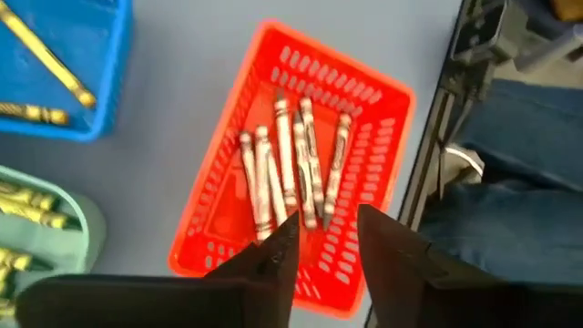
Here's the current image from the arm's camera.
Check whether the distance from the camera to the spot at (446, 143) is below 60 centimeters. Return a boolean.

true

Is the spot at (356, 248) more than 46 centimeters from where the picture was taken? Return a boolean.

false

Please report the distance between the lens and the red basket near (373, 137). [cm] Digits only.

21.8

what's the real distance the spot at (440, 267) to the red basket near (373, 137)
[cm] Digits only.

16.5

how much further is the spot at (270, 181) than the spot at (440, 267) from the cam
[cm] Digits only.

15.2

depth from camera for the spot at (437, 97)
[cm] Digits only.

27.7

